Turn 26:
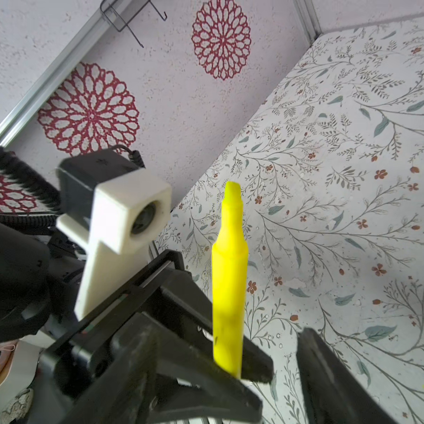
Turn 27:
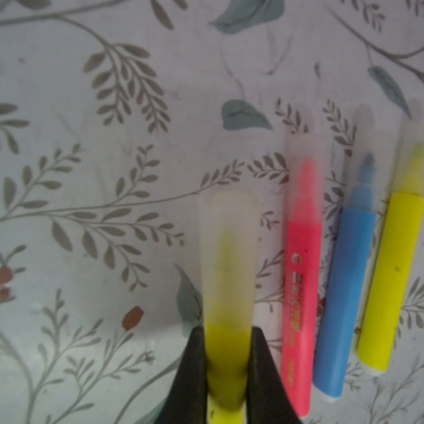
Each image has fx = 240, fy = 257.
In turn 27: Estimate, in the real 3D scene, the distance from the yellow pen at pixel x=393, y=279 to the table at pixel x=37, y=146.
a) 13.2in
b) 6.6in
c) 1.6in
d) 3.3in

b)

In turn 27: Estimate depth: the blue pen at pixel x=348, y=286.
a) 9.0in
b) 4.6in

b)

